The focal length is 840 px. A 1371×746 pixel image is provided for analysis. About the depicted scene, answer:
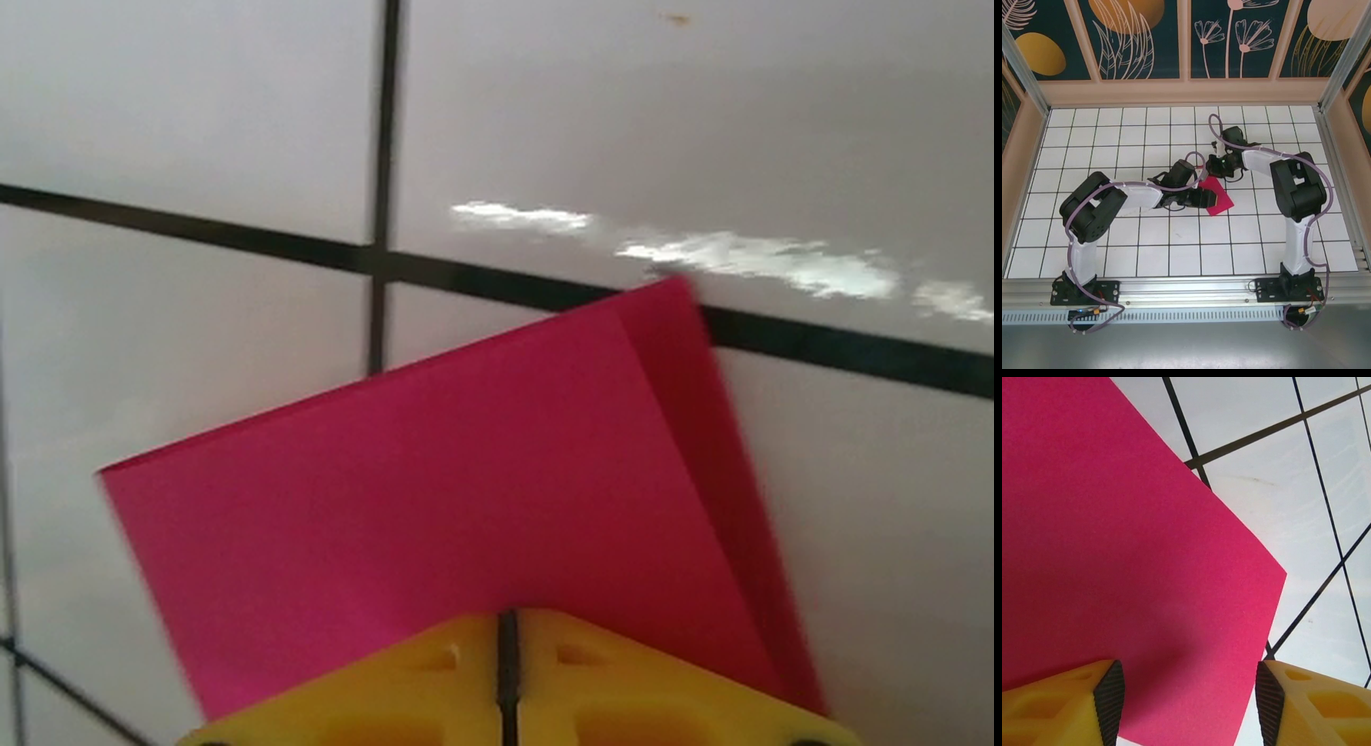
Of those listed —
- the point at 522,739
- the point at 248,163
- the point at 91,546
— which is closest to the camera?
the point at 522,739

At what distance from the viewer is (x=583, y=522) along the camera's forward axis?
0.087 m

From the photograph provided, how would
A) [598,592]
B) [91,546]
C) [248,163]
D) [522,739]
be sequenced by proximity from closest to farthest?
1. [522,739]
2. [598,592]
3. [248,163]
4. [91,546]

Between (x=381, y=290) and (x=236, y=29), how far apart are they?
0.140 feet

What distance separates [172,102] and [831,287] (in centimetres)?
9.7

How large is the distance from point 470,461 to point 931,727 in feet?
0.169

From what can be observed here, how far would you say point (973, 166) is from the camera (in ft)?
0.227

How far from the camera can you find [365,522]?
9.9cm

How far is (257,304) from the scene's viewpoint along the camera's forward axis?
0.395 ft

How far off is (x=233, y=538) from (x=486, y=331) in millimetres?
43

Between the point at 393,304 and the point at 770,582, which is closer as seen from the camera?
the point at 770,582

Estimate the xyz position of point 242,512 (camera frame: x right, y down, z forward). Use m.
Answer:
(-0.033, 0.018, 0.107)

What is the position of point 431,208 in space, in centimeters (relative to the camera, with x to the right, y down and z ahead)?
(-0.8, -2.0, 10.0)

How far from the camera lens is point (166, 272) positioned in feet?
0.428

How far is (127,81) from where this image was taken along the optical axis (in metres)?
0.127

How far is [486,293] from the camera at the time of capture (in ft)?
0.322

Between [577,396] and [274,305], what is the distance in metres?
0.053

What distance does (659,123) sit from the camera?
83 millimetres

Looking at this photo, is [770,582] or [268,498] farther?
[268,498]

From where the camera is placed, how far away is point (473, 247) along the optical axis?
0.098 metres

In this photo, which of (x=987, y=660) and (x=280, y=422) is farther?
(x=280, y=422)

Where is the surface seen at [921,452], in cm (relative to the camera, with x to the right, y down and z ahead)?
(3.8, 0.7, 7.6)

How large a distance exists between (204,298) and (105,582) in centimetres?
6.6
